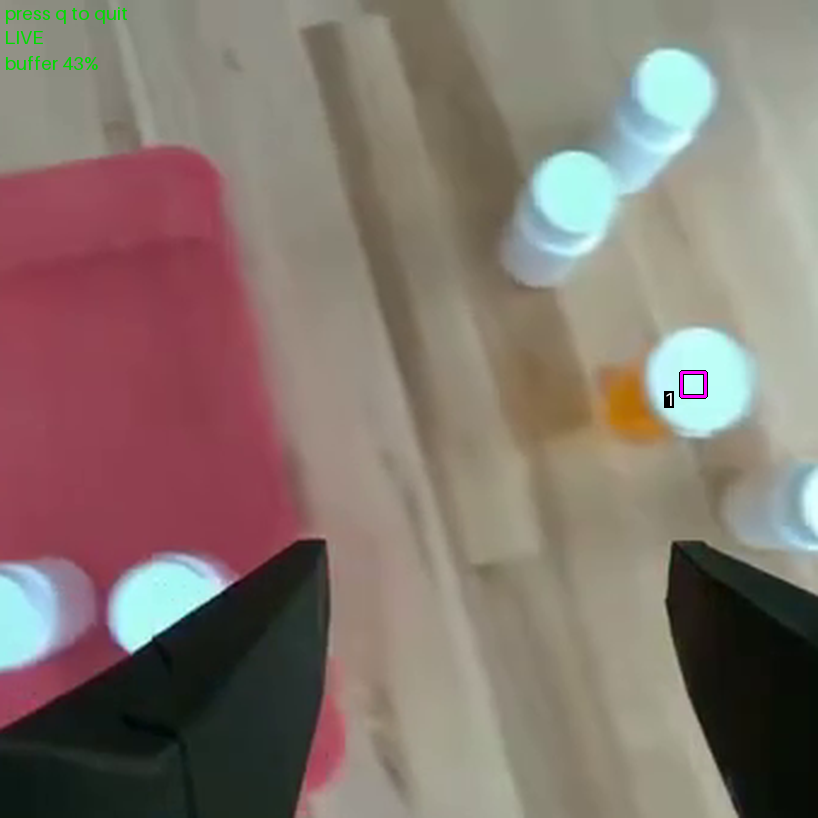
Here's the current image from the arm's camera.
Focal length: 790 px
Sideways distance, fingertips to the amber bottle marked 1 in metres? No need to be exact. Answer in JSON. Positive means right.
{"right_m": 0.09}
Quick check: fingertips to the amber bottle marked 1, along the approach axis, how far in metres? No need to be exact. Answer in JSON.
{"value_m": 0.21}
